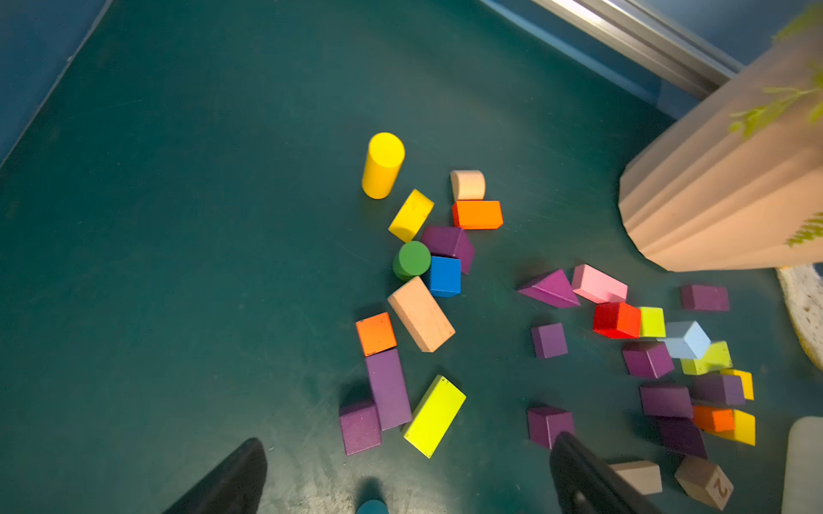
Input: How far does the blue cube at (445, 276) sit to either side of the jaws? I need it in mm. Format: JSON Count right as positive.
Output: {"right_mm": 36}
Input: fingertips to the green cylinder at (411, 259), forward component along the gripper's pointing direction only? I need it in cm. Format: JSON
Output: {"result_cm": 17.4}
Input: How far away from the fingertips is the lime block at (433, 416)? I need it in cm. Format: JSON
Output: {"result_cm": 17.3}
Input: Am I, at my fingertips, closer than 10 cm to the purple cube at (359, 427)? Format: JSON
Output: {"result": false}
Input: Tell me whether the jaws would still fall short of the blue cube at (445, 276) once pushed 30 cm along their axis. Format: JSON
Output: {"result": false}
